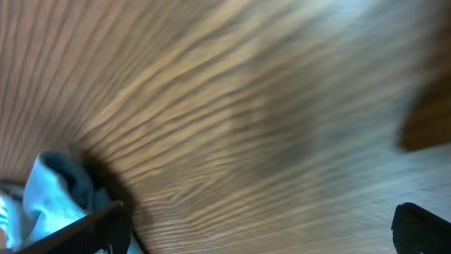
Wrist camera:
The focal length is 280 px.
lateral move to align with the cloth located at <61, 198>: Left by 14 cm.
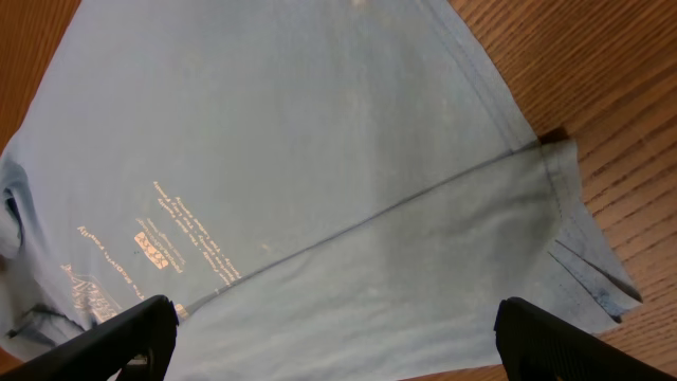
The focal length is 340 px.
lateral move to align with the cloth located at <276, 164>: Left by 4 cm.
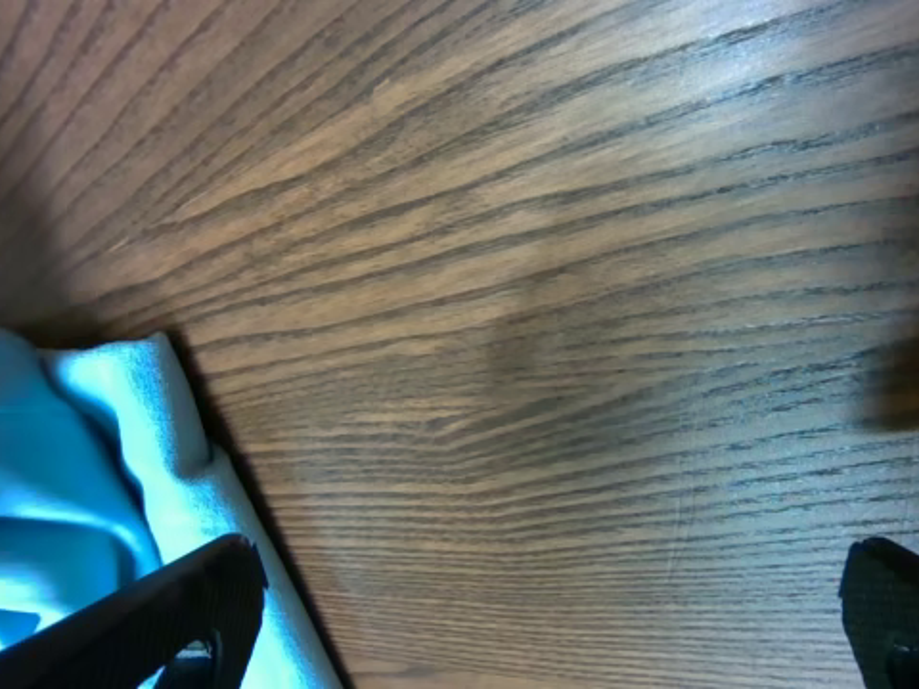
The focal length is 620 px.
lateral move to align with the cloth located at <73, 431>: Left by 15 cm.
